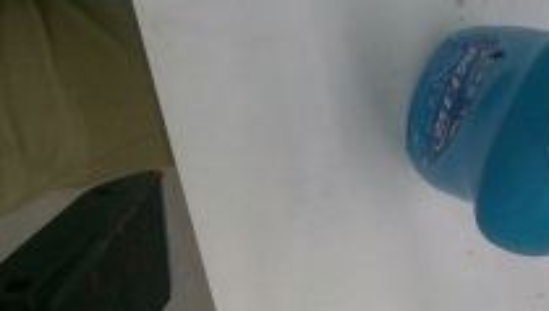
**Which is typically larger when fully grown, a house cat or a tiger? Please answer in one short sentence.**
A fully grown tiger is typically larger than a house cat.

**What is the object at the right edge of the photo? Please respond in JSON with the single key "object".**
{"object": "blue bottle"}

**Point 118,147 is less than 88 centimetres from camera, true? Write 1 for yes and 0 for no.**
1

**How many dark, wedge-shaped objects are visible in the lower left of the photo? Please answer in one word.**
One

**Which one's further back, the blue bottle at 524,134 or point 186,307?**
Point 186,307

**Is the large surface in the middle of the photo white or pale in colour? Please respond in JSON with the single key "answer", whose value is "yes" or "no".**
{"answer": "yes"}

